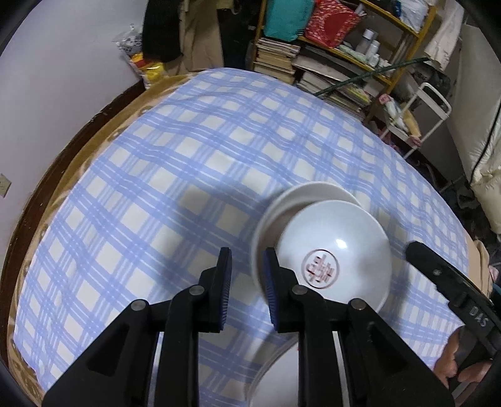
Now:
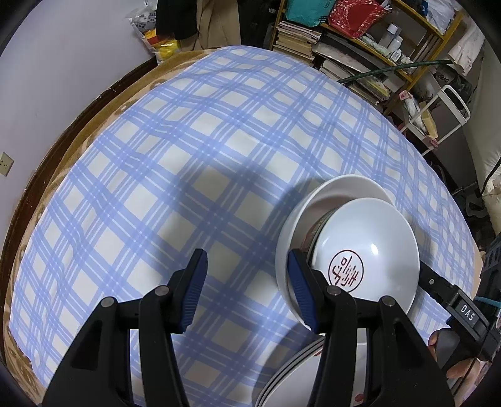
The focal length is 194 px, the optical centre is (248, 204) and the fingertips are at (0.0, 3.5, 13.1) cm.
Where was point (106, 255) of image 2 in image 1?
[107, 265]
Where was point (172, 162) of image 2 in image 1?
[160, 182]
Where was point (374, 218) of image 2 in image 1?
[341, 219]
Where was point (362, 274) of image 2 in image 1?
[337, 271]
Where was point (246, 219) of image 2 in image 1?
[225, 228]
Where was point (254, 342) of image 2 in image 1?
[241, 339]
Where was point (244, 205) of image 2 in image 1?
[224, 216]
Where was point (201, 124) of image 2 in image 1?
[184, 147]
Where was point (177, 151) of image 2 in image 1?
[164, 173]
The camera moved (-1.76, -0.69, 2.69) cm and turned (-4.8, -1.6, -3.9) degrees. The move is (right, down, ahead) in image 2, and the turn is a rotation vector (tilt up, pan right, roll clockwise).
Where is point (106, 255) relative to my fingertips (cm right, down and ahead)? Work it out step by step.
In image 1: (107, 265)
Lens distortion: too large to triangulate
Estimated depth ≈ 15.3 cm
Right of the camera ≈ -14.3 cm
Down from the camera ≈ 5.2 cm
Offset = (right, down, depth) - fingertips = (-14.3, 5.2, 15.3) - (0.0, 3.5, 13.1) = (-14.3, 1.7, 2.2) cm
Between the fingers? no
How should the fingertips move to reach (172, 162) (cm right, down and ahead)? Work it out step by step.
In image 1: (160, 182)
Lens distortion: small
Corrected for the turn = (160, 182) rotated by (4.8, 1.6, 3.9) degrees = (167, 160)
Parallax in x = 167 - 172 = -5 px, too small to triangulate
Estimated depth ≈ 19.4 cm
Right of the camera ≈ -8.2 cm
Down from the camera ≈ -4.5 cm
Offset = (right, down, depth) - fingertips = (-8.2, -4.5, 19.4) - (0.0, 3.5, 13.1) = (-8.2, -8.0, 6.3) cm
Between the fingers? no
